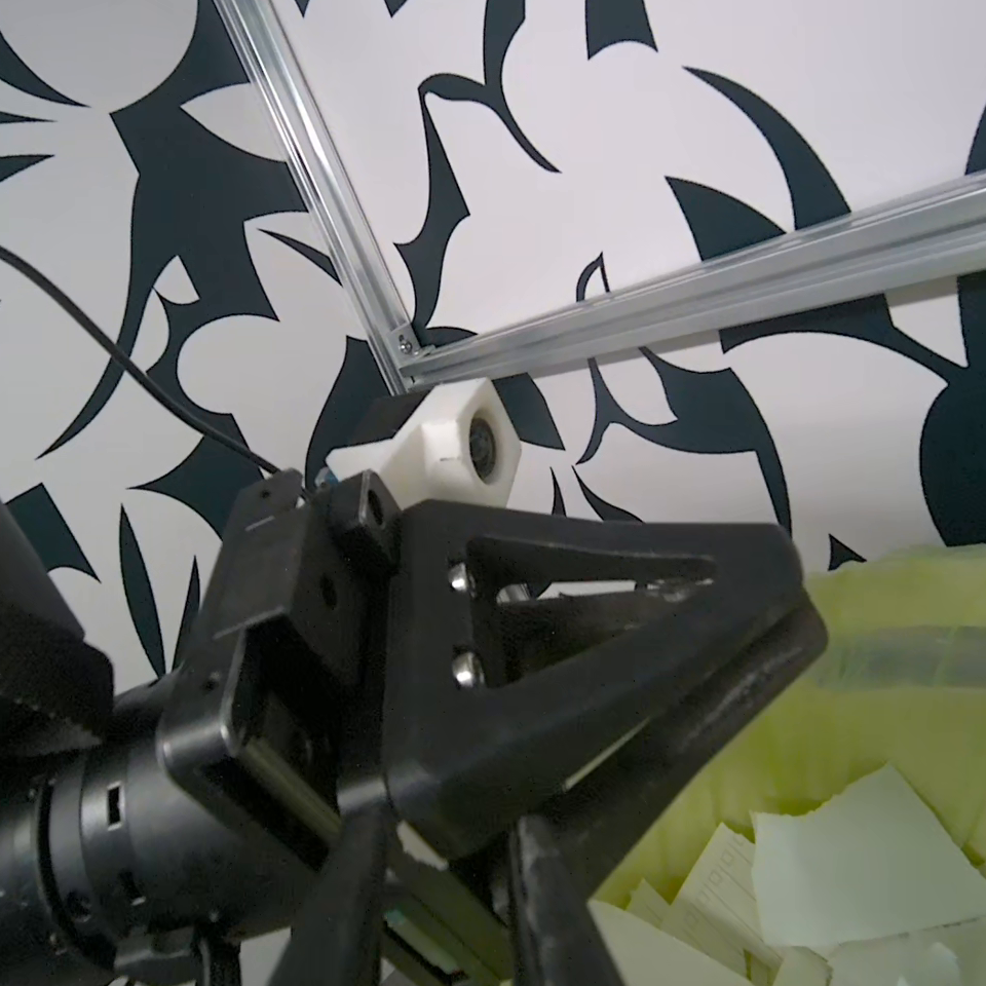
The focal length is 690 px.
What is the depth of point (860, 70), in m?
0.301
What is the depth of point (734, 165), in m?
0.362
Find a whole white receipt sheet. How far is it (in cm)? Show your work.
Position in the image: (862, 870)
Edge pixels: (752, 878), (951, 839)
Size in pixels = √((951 - 752)² + (878 - 839)²) = 203 px
Actual size ≈ 7.9 cm
Depth = focal length × actual size / size in pixels = 690 × 7.9 / 203 = 26.9 cm
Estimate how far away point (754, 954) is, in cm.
27.1
